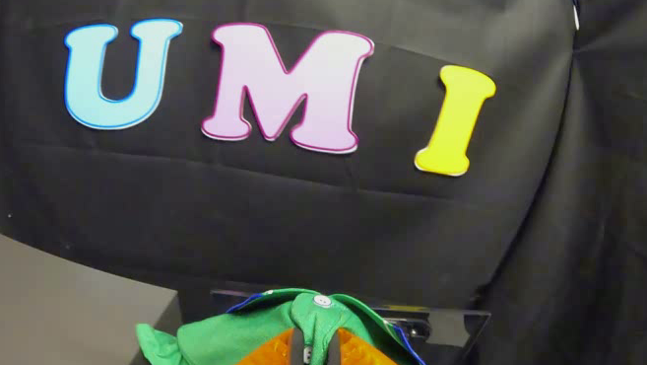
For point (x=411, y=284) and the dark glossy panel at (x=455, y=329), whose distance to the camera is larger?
Point (x=411, y=284).
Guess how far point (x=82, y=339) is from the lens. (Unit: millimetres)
Roughly 214 millimetres.
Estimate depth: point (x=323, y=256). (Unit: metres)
Roughly 0.773 metres.
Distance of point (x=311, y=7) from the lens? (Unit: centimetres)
Roughly 60.1 centimetres.
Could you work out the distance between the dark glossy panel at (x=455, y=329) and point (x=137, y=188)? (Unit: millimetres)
Roughly 734 millimetres.
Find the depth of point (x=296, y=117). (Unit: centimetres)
Roughly 67.4 centimetres.
